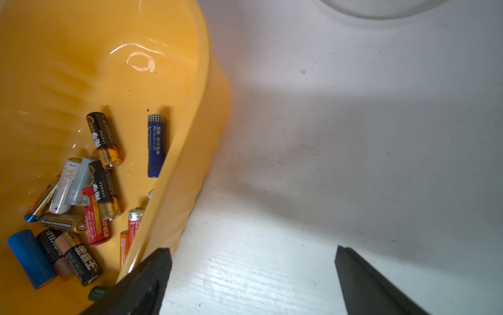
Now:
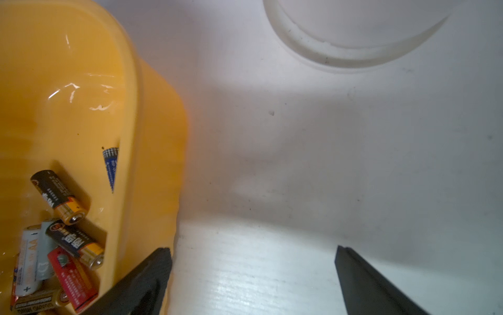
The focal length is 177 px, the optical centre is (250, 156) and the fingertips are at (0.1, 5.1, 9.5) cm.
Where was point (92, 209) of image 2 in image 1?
[125, 162]
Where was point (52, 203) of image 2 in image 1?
[99, 144]
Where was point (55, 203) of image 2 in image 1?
[101, 145]
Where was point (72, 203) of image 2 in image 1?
[113, 152]
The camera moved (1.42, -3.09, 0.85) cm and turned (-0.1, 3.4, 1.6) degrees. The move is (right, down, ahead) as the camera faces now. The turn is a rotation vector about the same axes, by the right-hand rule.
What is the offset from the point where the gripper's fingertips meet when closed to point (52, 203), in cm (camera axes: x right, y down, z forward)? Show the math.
Same point in image 1: (99, 144)
Lens distortion: small, but non-square pixels can throw off triangulation
Estimated depth ≈ 13.4 cm
Right of the camera ≈ -15.2 cm
Down from the camera ≈ 3.3 cm
Offset = (right, down, depth) - fingertips = (-15.2, 3.3, 13.4) - (0.1, 5.1, 9.5) = (-15.3, -1.8, 3.9) cm
Between the fingers? no
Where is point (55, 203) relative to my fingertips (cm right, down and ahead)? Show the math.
Same point in image 1: (101, 145)
Lens distortion: small, but non-square pixels can throw off triangulation
Estimated depth ≈ 13.4 cm
Right of the camera ≈ -14.9 cm
Down from the camera ≈ 3.3 cm
Offset = (right, down, depth) - fingertips = (-14.9, 3.3, 13.4) - (0.1, 5.1, 9.5) = (-15.0, -1.8, 3.9) cm
Between the fingers? no
